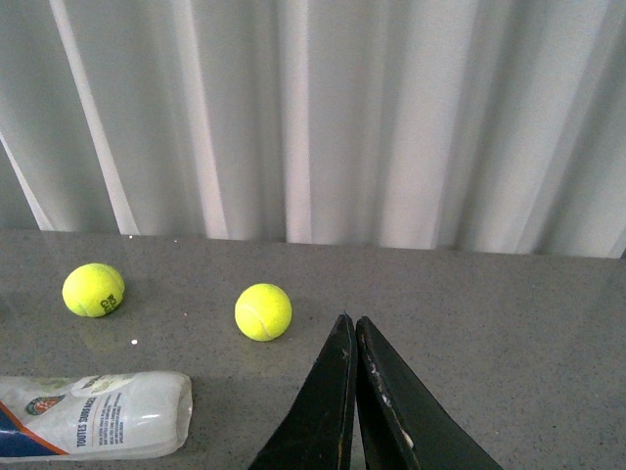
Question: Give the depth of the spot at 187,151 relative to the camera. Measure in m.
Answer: 0.604 m

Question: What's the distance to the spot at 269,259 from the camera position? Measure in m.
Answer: 0.626 m

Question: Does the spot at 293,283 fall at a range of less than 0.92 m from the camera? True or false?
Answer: true

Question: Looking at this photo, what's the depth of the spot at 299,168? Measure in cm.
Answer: 59.0 cm

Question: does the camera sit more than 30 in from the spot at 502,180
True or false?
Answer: false

